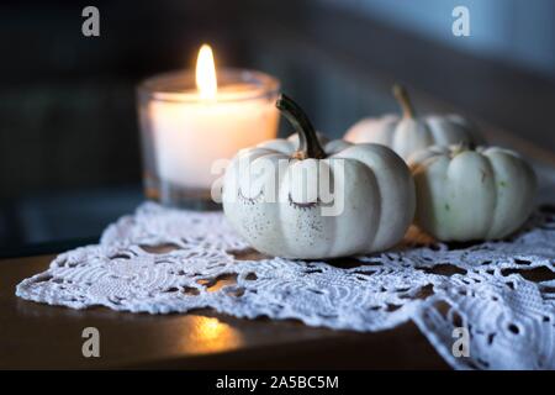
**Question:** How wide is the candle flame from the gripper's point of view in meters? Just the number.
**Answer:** 0.010

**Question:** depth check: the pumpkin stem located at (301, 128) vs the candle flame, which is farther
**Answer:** candle flame

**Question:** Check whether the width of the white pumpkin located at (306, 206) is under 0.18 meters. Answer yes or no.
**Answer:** Yes.

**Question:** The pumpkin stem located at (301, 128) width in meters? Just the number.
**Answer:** 0.008

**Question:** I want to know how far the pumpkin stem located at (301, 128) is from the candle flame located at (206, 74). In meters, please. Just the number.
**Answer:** 0.114

